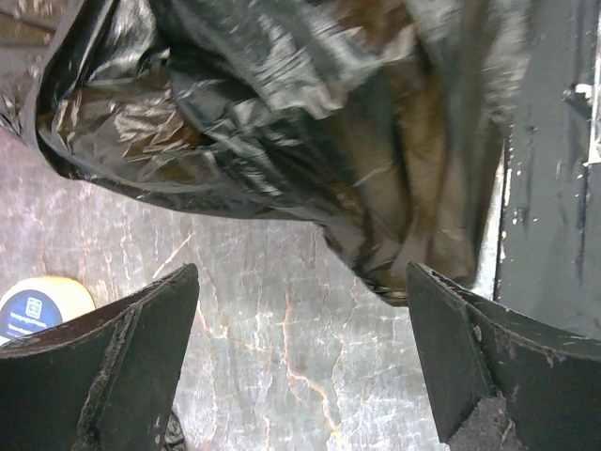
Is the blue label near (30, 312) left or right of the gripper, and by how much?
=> Left by 28.6 cm
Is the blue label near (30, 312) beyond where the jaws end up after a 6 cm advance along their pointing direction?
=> Yes
